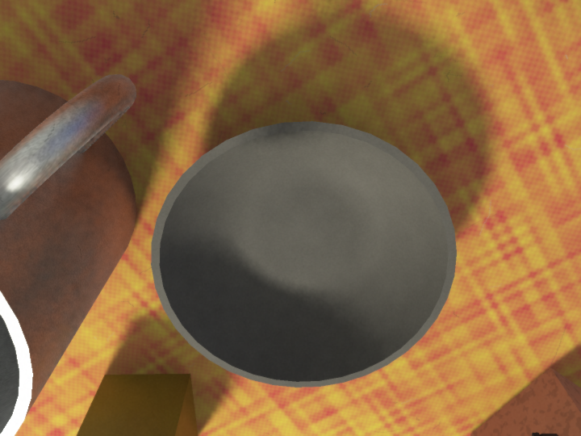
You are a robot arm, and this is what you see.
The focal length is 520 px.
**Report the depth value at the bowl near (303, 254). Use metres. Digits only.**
0.21

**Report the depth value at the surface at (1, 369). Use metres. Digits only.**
0.18

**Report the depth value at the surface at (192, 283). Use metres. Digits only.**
0.20

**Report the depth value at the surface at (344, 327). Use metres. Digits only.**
0.22

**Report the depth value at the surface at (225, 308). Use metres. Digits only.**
0.21

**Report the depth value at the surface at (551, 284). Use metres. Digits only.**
0.22

